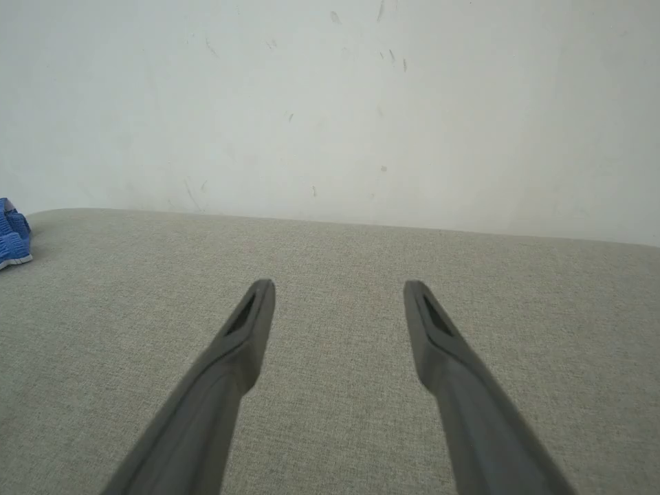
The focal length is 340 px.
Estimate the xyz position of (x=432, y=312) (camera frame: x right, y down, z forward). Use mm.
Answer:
(28, 18, 93)

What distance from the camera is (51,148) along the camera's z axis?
72.0 centimetres

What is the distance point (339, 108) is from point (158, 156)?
375 mm

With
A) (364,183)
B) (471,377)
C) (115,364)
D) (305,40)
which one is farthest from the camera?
(364,183)

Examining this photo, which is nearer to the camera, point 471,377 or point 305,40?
point 471,377

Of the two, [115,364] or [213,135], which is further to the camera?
[213,135]

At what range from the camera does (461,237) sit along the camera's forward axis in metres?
0.426

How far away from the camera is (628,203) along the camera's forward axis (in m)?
0.487

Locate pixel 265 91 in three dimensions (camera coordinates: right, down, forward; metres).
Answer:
(-0.103, -0.247, 0.539)

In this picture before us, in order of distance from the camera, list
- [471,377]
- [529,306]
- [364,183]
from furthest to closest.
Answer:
[364,183] > [529,306] > [471,377]

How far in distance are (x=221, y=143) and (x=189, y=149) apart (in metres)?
0.070

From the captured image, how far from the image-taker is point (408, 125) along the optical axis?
511mm

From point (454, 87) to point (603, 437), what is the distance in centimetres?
43.3

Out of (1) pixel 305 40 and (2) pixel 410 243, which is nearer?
(2) pixel 410 243

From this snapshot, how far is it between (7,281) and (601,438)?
57.3cm

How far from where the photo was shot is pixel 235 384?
79mm

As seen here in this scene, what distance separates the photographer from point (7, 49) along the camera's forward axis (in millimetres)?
618

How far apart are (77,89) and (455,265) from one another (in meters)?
0.729

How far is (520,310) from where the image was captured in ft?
0.986

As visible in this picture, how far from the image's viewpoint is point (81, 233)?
0.490 m

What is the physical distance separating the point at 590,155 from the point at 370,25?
1.185ft

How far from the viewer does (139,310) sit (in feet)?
1.052

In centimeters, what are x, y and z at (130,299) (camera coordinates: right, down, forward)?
(-19.4, 5.1, 33.6)
